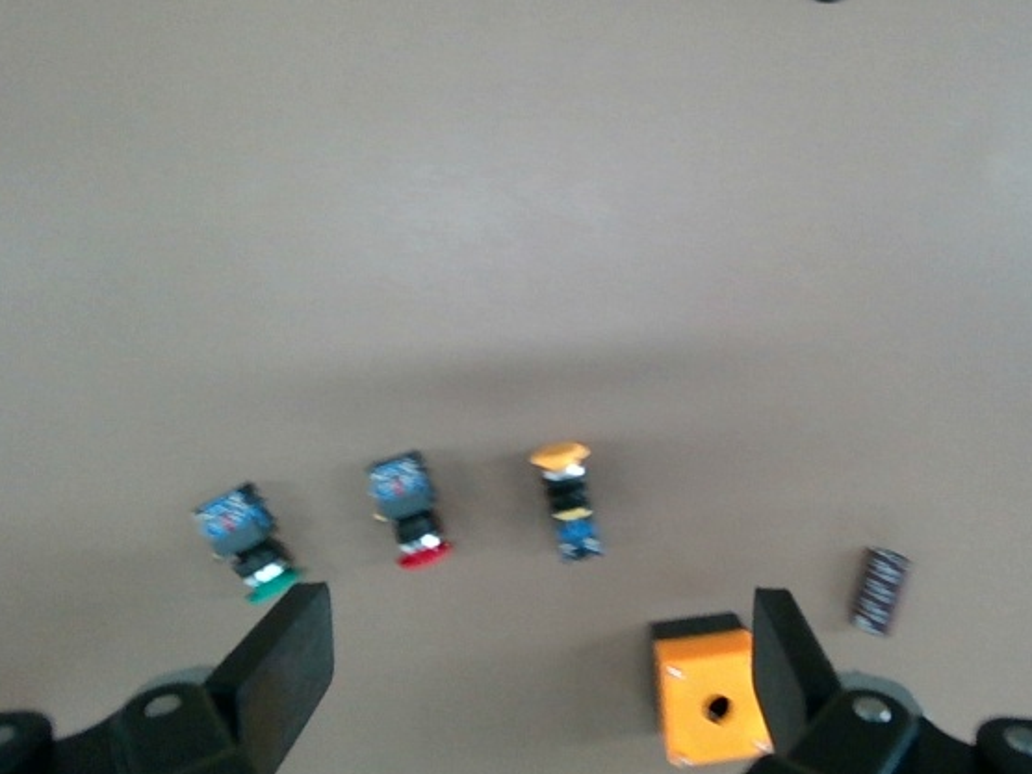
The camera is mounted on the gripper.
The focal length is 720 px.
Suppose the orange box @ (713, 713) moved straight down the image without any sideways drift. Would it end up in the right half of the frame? Yes.
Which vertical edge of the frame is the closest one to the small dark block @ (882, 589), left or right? Right.
